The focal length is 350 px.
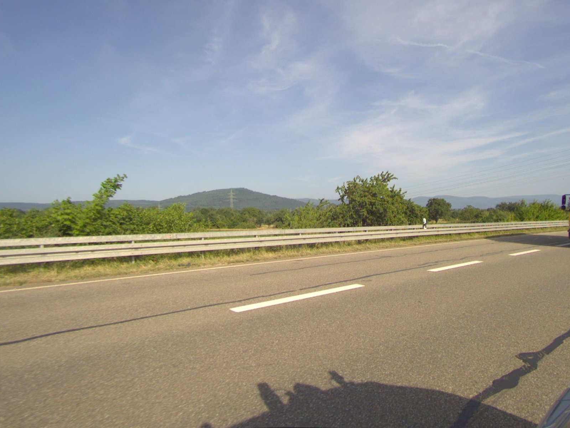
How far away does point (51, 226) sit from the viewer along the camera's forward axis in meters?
12.0

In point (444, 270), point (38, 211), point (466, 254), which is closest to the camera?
point (444, 270)

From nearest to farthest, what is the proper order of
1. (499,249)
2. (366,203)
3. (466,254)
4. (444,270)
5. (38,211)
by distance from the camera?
1. (444,270)
2. (466,254)
3. (38,211)
4. (499,249)
5. (366,203)

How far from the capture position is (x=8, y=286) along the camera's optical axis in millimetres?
7118

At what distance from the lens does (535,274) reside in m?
8.50

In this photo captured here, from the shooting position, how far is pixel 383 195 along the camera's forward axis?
3699 centimetres

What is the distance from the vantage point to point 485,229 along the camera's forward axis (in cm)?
2303

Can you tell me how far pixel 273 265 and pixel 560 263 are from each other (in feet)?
27.6

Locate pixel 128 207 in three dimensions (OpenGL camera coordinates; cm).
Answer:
(-630, 24, -1442)

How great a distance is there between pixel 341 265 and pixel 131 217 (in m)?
10.4

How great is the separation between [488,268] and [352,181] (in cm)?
2727

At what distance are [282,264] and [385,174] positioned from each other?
30.3m

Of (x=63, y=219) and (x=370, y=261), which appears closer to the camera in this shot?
(x=370, y=261)

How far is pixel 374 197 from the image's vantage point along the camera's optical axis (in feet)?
111

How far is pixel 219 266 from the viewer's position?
953cm

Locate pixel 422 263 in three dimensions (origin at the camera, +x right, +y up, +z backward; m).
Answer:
(4.04, -1.39, -10.25)

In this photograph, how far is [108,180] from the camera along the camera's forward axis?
1248 cm

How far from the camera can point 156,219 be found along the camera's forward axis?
16484mm

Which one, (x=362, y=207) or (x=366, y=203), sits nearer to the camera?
(x=366, y=203)

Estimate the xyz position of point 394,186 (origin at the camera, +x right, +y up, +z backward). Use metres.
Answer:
(11.06, 2.63, -35.15)

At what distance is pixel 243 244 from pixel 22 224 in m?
6.95

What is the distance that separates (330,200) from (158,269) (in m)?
30.9

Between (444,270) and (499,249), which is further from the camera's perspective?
(499,249)
